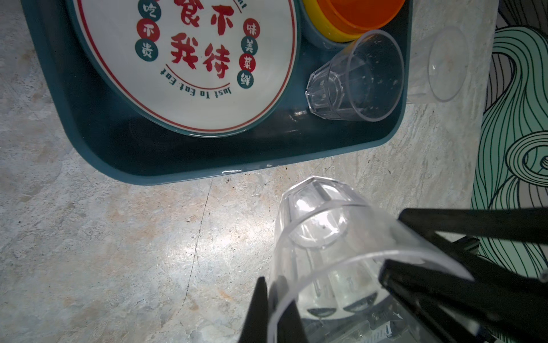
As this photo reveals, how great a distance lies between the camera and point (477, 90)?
1.395 ft

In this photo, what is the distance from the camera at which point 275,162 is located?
0.20m

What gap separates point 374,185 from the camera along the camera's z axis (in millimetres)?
359

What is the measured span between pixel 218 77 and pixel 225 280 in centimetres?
25.1

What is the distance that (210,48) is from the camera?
0.20m

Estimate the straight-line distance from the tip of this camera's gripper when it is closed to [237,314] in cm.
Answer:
25.6

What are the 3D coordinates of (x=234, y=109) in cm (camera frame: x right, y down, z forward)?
(-3.8, -6.7, 20.9)

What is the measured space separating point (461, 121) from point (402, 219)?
0.50 m

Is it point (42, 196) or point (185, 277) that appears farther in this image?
point (185, 277)

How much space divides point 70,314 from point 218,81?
0.30 meters

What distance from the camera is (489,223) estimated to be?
0.08 metres

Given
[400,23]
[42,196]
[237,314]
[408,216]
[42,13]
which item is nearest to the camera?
[408,216]

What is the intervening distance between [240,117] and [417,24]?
364 mm

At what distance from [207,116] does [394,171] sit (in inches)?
13.95

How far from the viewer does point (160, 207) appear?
23.3 cm

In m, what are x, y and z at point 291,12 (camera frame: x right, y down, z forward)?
(0.023, -0.162, 0.203)

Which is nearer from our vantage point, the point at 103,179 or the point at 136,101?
the point at 136,101

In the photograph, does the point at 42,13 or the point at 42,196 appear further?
the point at 42,196

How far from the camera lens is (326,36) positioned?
220 mm

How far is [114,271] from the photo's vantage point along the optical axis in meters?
0.23

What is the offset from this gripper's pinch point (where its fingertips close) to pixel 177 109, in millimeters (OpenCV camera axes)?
(-90, -113, 95)

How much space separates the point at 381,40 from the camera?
20.5 centimetres

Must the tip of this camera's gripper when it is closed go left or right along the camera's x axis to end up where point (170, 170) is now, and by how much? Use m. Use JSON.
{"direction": "left", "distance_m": 0.088}

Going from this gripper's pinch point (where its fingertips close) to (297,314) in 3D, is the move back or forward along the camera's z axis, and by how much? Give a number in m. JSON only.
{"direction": "back", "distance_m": 0.024}

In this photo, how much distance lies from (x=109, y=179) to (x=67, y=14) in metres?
0.14

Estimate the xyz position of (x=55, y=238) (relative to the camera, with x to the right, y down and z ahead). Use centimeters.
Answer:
(-22.5, 6.0, 20.1)

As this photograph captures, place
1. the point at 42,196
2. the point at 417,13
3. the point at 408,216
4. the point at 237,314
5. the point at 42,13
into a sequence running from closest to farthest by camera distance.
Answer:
the point at 408,216, the point at 42,13, the point at 42,196, the point at 237,314, the point at 417,13
